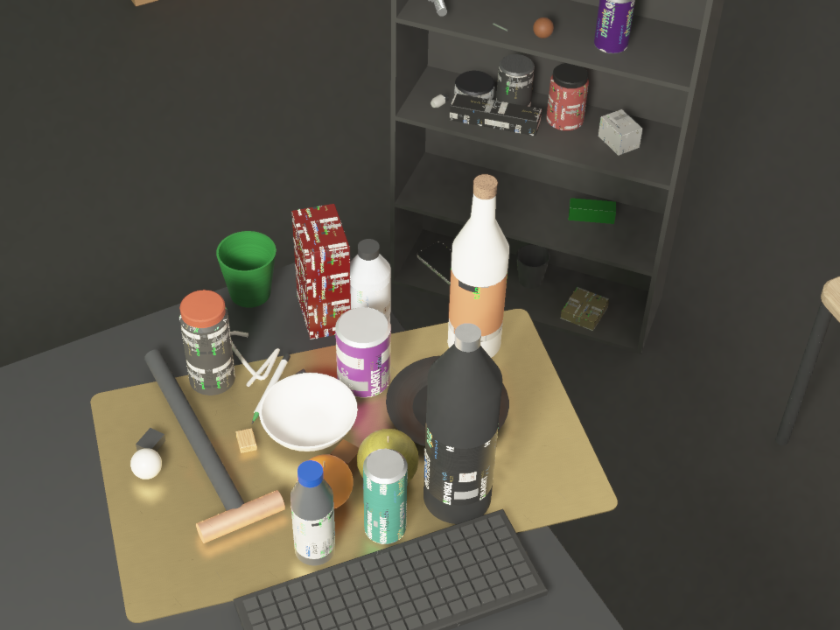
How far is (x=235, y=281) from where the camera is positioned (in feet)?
6.414

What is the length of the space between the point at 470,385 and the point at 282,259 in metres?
1.788

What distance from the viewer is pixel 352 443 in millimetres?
1832

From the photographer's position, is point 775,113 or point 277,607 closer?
point 277,607

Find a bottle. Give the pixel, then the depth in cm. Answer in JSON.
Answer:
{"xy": [312, 515], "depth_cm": 162.2}

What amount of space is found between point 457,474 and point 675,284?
1715 mm

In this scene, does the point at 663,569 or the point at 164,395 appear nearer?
the point at 164,395

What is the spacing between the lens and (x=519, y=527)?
1745 mm

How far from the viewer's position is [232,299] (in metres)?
2.010

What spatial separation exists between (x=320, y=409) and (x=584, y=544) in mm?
1056

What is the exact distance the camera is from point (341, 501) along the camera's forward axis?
5.676 feet

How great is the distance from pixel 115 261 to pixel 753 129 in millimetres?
1713

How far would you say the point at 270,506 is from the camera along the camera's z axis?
173.2cm

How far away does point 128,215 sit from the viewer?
3.398 meters

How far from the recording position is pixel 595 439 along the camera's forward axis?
9.645 ft

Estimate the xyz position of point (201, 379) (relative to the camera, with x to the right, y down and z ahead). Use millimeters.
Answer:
(-295, 87, 1854)

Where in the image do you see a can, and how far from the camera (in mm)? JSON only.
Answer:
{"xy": [364, 351], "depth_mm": 1813}

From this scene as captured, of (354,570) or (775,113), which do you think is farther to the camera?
(775,113)

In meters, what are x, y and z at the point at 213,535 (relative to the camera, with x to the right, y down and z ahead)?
(-0.256, 0.274, 1.707)
